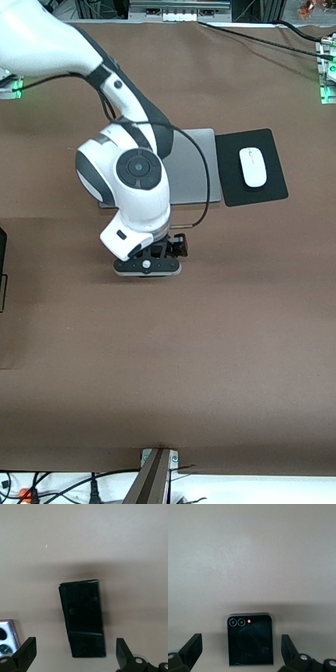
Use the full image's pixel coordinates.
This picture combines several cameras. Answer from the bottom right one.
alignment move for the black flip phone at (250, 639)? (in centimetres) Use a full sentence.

The alignment correction needed for the black flip phone at (250, 639) in the tool frame is 0.8 cm right and 2.6 cm down.

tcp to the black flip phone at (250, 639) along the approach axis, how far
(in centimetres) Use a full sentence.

The black flip phone at (250, 639) lies ahead of the gripper tips, along the gripper axis, by 4.7 cm.

